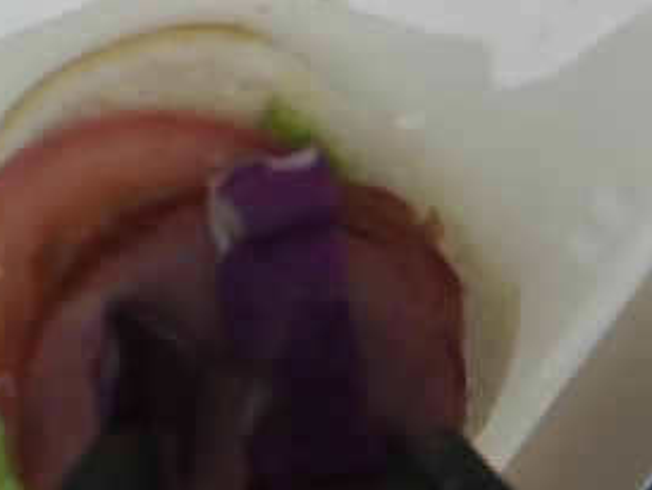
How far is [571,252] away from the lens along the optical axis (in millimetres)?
198

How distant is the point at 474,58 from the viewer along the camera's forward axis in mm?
184

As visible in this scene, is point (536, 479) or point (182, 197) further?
point (536, 479)

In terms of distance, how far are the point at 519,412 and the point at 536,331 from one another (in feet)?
0.052

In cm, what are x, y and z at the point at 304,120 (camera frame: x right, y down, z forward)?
(-0.3, -1.8, 16.6)

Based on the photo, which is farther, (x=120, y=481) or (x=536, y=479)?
(x=536, y=479)

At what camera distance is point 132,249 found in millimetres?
152

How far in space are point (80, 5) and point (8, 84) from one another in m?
0.017

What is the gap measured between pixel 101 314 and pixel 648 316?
95mm

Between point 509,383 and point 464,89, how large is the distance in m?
0.054

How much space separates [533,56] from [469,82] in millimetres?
11

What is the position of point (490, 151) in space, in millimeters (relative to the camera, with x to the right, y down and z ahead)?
(27, -15, 190)

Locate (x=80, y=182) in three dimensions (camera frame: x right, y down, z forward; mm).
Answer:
(-34, -9, 159)

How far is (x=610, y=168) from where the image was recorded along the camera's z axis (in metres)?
0.194

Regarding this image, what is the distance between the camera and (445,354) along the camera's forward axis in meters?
0.165

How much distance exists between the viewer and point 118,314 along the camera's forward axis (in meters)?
0.150

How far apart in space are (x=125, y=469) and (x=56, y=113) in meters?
0.073

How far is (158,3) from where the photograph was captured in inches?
6.91

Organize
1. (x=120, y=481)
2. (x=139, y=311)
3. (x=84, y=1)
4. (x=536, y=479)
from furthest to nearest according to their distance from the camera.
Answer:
1. (x=536, y=479)
2. (x=84, y=1)
3. (x=139, y=311)
4. (x=120, y=481)

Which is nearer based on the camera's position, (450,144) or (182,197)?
(182,197)

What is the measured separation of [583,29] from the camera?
0.607 feet

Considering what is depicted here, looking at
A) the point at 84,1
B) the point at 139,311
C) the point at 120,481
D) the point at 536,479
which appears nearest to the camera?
the point at 120,481

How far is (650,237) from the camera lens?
19.9 centimetres
